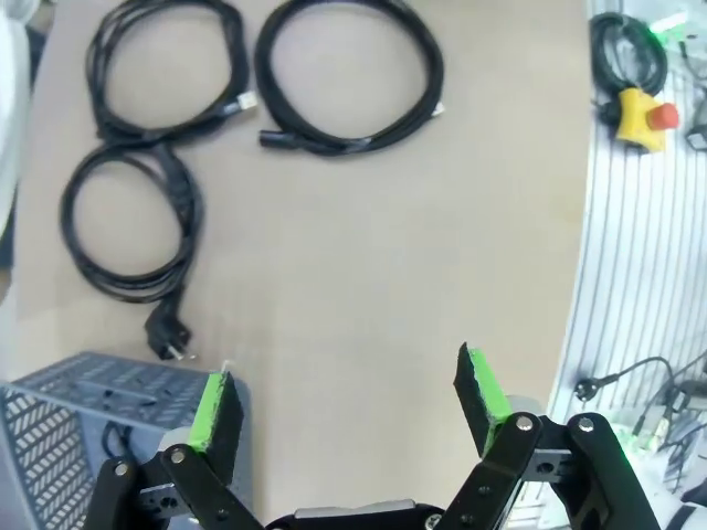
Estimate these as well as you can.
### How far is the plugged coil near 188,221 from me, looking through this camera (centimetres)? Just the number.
31.9

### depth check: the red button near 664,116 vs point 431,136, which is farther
red button near 664,116

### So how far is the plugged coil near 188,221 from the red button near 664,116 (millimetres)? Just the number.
576

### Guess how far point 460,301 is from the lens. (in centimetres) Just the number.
35.3

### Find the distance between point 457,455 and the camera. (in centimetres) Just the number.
37.3

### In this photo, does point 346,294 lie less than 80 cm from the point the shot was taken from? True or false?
True

